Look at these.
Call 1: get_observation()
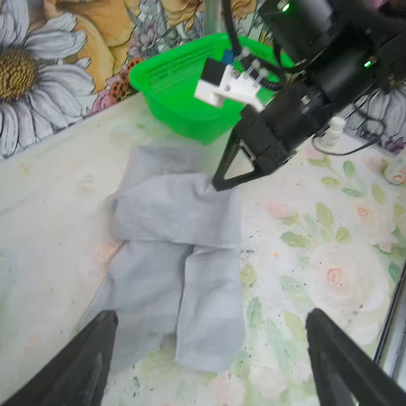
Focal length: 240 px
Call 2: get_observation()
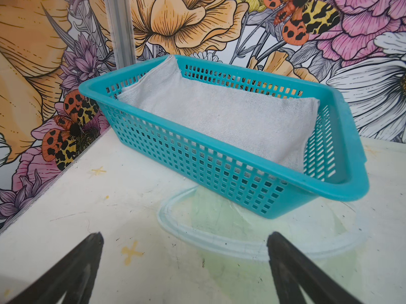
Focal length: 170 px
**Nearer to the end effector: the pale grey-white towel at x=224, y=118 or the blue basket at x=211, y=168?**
blue basket

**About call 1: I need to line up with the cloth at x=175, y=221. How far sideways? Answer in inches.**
left 2.0

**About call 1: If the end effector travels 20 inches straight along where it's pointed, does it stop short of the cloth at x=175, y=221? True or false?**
false

